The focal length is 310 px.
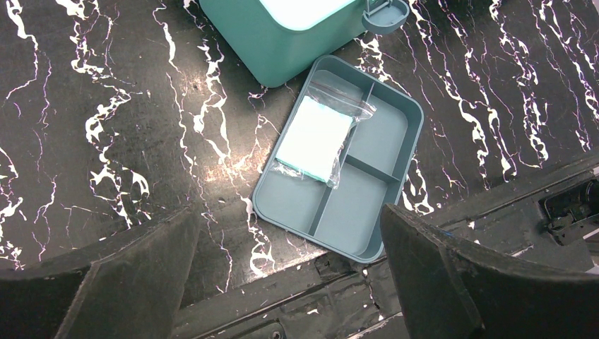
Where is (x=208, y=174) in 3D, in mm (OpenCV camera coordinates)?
(-95, 3, 336)

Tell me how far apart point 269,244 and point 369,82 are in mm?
234

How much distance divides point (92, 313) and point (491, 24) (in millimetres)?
621

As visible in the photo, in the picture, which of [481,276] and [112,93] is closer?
[481,276]

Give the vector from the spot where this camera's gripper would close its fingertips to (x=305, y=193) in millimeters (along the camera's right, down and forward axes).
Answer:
(16, 7, 209)

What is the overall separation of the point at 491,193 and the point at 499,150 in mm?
69

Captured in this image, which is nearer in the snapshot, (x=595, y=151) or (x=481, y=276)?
(x=481, y=276)

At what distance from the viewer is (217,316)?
31.6cm

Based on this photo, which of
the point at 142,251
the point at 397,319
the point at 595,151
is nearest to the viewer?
the point at 142,251

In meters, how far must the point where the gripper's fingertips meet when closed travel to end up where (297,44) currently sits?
0.189

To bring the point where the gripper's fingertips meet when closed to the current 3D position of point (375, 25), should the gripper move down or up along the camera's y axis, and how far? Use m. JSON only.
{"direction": "up", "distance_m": 0.154}

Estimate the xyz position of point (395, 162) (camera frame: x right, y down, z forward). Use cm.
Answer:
(13.1, -1.3, 39.4)

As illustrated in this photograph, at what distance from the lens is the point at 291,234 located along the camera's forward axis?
1.136 ft

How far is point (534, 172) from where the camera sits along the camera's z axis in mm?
452

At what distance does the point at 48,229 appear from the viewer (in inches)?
11.43

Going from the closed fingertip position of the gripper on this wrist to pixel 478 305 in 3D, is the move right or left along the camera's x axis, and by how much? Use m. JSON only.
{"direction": "right", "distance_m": 0.046}

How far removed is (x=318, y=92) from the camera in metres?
0.379

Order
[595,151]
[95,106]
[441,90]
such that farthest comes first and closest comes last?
[595,151]
[441,90]
[95,106]

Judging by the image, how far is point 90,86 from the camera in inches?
12.73

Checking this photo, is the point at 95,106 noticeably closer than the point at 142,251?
No

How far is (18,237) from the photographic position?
283 millimetres

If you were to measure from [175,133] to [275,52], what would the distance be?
0.140 m

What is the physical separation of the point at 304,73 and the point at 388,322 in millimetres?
318

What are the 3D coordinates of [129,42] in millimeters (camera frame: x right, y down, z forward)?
(-186, -147, 342)

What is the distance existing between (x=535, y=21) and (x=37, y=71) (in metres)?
0.726

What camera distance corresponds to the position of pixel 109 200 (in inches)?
12.12

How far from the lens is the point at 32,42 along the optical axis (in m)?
0.318
